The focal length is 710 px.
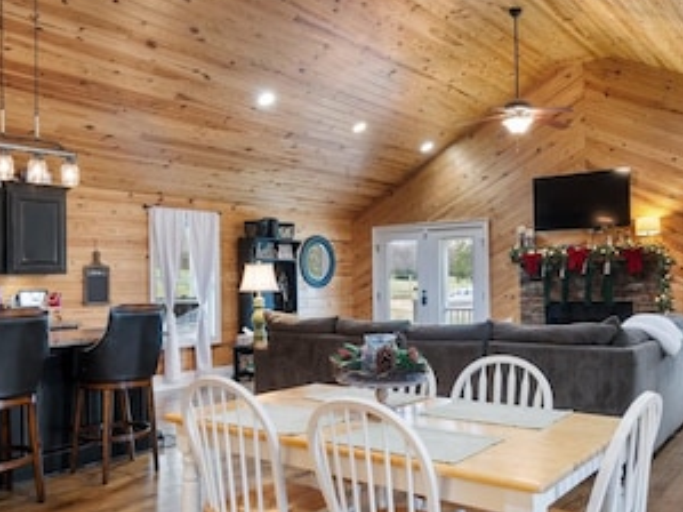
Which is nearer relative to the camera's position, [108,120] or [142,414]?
[142,414]

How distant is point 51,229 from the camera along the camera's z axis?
22.5 ft

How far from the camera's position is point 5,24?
5.06 m

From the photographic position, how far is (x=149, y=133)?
695cm

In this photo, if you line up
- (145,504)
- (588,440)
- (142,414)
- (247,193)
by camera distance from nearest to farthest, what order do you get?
(588,440), (145,504), (142,414), (247,193)

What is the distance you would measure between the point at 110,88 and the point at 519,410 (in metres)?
4.68

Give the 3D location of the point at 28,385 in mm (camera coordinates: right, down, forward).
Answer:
(-1762, 731, 4033)

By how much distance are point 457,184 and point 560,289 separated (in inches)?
87.9

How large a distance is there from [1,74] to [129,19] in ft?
3.58

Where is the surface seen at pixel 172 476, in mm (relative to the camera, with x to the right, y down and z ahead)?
(-1089, 1426, 4588)

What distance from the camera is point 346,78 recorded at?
706 centimetres

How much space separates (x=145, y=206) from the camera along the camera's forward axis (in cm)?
801

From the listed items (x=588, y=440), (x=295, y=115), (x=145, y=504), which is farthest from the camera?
(x=295, y=115)

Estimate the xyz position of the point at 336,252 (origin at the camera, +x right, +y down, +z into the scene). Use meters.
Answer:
(-0.06, -0.04, 10.43)

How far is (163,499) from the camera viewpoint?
4119 mm

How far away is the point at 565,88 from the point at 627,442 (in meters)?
7.54

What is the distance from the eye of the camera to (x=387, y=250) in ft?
34.2

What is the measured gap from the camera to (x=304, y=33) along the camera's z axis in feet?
20.1

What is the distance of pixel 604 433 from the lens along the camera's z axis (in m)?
2.46

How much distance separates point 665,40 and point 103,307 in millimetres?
6180

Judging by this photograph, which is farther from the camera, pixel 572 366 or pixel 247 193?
pixel 247 193

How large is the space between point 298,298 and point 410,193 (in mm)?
2236

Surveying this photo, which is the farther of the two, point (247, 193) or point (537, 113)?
point (247, 193)
